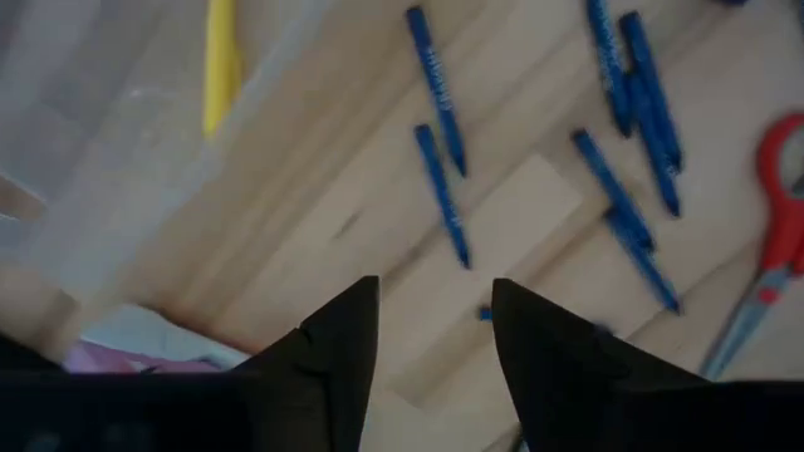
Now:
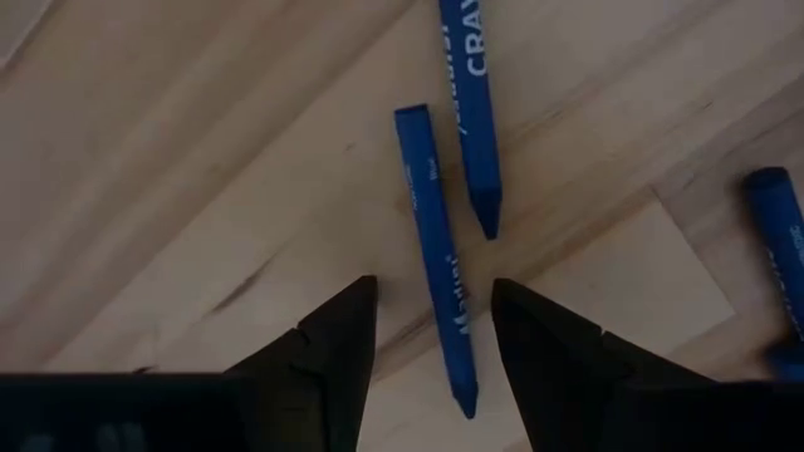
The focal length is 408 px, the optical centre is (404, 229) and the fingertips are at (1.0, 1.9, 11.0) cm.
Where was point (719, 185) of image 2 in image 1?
[563, 138]
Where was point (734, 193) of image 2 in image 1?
[571, 141]
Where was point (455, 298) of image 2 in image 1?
[450, 209]
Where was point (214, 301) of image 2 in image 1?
[336, 233]
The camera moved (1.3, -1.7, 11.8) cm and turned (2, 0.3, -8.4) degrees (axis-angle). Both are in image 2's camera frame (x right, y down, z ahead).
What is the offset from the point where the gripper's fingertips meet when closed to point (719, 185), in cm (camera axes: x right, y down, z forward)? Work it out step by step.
Match in image 1: (563, 138)
Lens distortion: small
With the camera's turn undone = (563, 138) rotated by (-2, -0.3, 8.4) degrees = (570, 177)
Parallax in x = 570 - 719 = -149 px
Pixels from centre = 570 - 404 = 166 px
Depth = (focal length * move right - pixels from centre * move ahead) / parallax = (408 * 1.3 - 166 * 11.8) / (-149) = (530.4 - 1958.8) / (-149) = -1428.4 / (-149) = 9.6 cm
Right of the camera = (x - centre x) * depth / focal length = (719 - 404) * 9.6 / 408 = 7.4 cm
Down from the camera = (y - centre y) * depth / focal length = (185 - 229) * 9.6 / 408 = -1.0 cm
From the fingertips = (right, down, depth) - fingertips = (7.4, -1.0, 9.6) - (1.0, 1.9, 11.0) = (6.4, -2.9, -1.4) cm
Would closing now pinch that exact spot? no
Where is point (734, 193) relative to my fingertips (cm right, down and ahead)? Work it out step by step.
Match in image 1: (571, 141)
Lens distortion: small
With the camera's turn undone = (571, 141) rotated by (-2, -0.3, 8.4) degrees = (577, 181)
Parallax in x = 577 - 734 = -157 px
Pixels from centre = 577 - 404 = 173 px
Depth = (focal length * move right - pixels from centre * move ahead) / parallax = (408 * 1.3 - 173 * 11.8) / (-157) = (530.4 - 2041.4) / (-157) = -1511 / (-157) = 9.6 cm
Right of the camera = (x - centre x) * depth / focal length = (734 - 404) * 9.6 / 408 = 7.8 cm
Down from the camera = (y - centre y) * depth / focal length = (193 - 229) * 9.6 / 408 = -0.8 cm
From the fingertips = (right, down, depth) - fingertips = (7.8, -0.8, 9.6) - (1.0, 1.9, 11.0) = (6.8, -2.7, -1.4) cm
Would closing now pinch that exact spot? no
